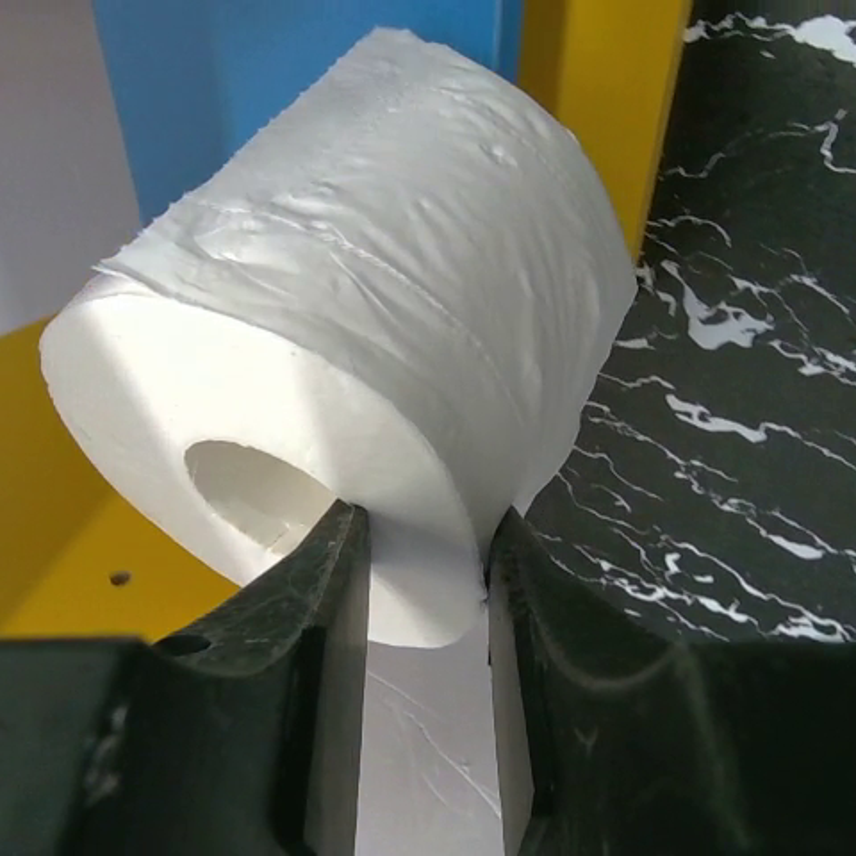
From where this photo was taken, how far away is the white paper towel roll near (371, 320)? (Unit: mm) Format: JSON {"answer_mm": 115}
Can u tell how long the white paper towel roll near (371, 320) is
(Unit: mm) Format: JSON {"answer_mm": 131}
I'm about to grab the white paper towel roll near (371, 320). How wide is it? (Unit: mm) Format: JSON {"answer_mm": 90}
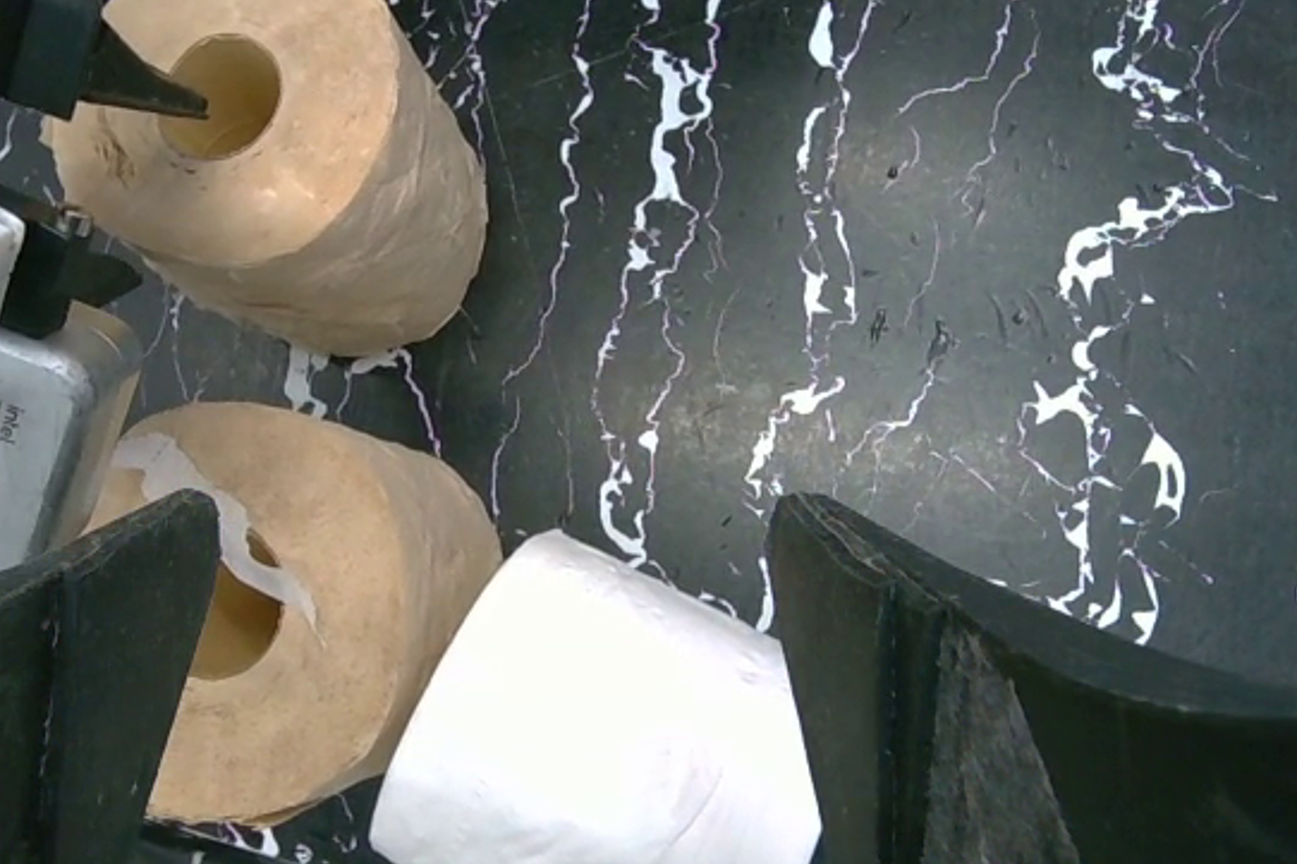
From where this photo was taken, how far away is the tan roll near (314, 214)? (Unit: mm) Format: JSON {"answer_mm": 265}
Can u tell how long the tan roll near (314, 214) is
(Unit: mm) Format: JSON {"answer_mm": 143}
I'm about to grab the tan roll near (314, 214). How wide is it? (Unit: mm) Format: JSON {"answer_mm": 100}
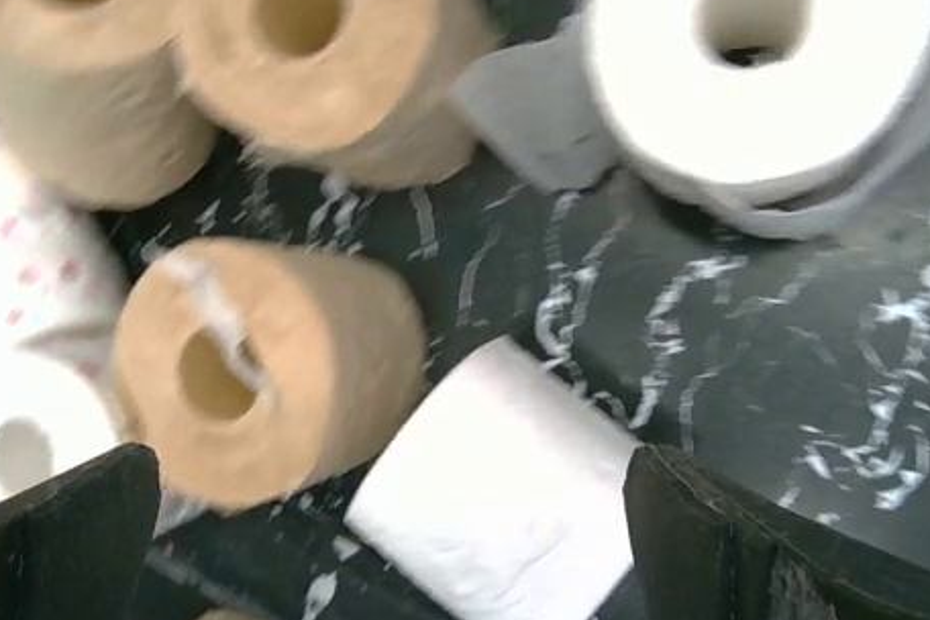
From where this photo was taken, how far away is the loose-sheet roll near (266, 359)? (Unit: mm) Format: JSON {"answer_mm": 323}
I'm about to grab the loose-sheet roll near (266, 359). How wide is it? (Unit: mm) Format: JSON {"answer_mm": 143}
